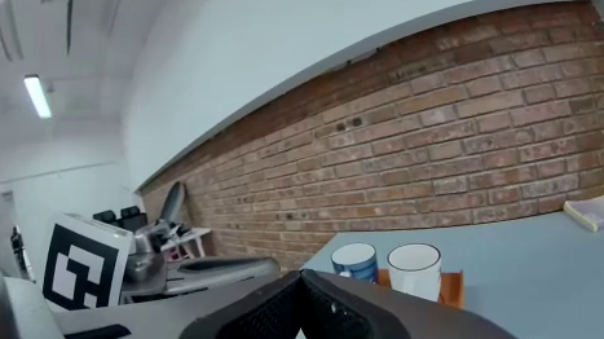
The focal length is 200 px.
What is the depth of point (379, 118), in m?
0.66
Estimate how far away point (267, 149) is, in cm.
100.1
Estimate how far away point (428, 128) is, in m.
0.57
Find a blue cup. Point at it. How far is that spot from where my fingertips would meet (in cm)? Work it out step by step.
Where the fingertips would meet: at (287, 271), depth ≈ 10.7 cm
Blue cup: at (353, 263), depth ≈ 29.2 cm
Ahead = object depth − fingertip depth = 29.2 − 10.7 = 18.5 cm
Right of the fingertips ≈ 9.3 cm
Down from the fingertips ≈ 8.1 cm
Distance = √(ahead² + right² + down²) = √(18.5² + 9.3² + 8.1²) = 22.2 cm
